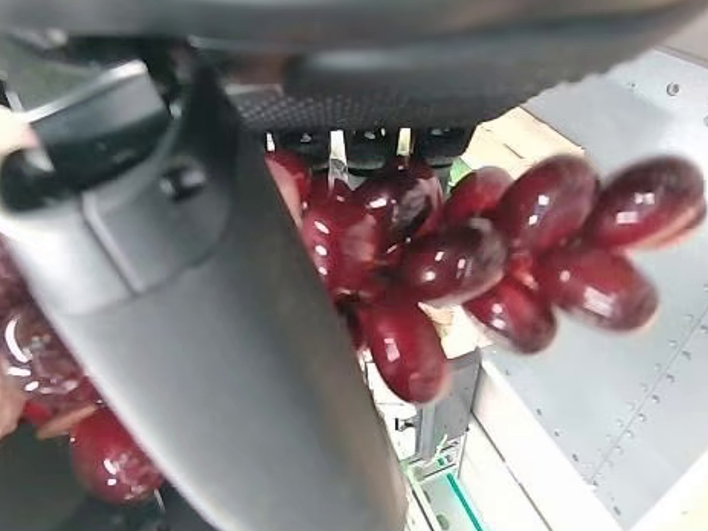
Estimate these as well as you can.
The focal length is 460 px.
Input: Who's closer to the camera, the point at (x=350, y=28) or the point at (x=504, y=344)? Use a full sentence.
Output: Of the point at (x=350, y=28) and the point at (x=504, y=344), the one in front from the camera's view is the point at (x=350, y=28).
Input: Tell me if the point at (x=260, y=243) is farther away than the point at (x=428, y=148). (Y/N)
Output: N
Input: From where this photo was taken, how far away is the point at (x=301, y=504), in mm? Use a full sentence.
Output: The point at (x=301, y=504) sits 75 mm from the camera.
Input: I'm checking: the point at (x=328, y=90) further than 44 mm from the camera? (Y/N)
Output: Y
